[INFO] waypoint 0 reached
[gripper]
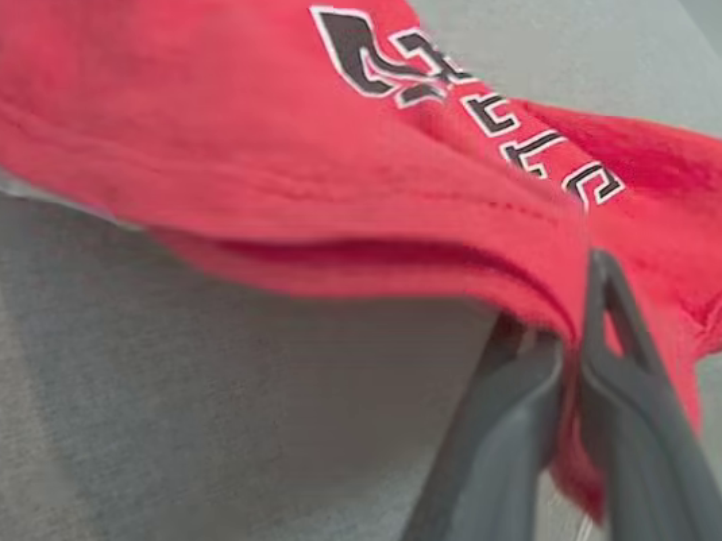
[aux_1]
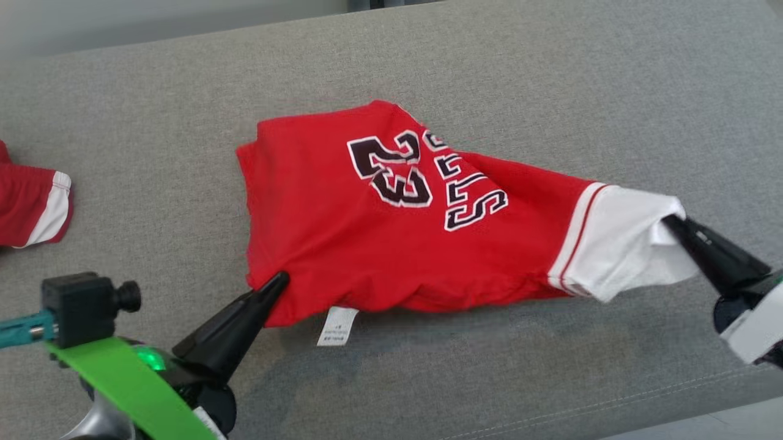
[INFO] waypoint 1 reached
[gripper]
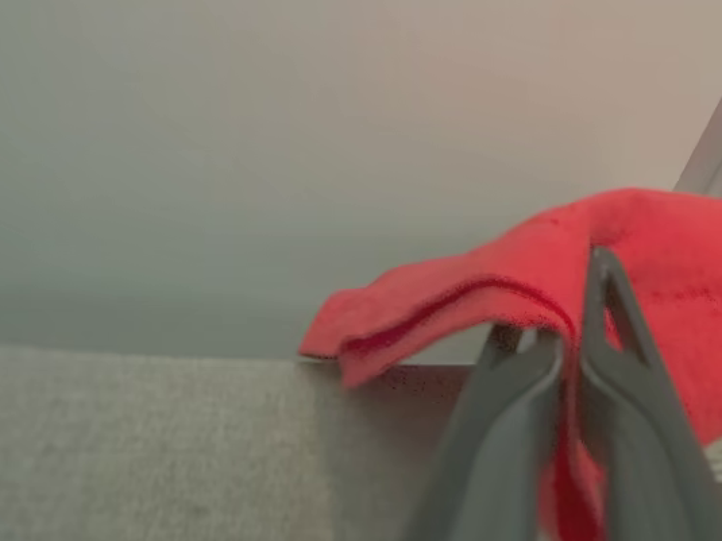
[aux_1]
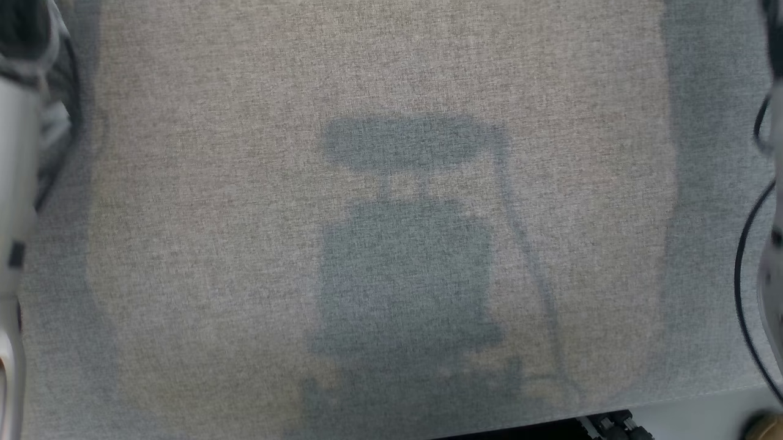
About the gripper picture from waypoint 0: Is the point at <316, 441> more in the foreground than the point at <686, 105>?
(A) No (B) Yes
B
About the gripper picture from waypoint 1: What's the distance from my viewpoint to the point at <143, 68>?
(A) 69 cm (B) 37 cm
B
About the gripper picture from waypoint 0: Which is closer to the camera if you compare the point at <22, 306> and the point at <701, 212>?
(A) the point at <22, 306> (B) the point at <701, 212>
A
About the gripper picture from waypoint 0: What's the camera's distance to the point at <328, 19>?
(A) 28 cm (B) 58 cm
A
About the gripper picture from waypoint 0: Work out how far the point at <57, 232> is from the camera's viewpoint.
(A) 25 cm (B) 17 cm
A
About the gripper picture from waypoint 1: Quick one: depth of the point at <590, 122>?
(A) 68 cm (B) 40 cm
B
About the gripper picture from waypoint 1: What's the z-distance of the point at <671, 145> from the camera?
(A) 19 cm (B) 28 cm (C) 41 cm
C
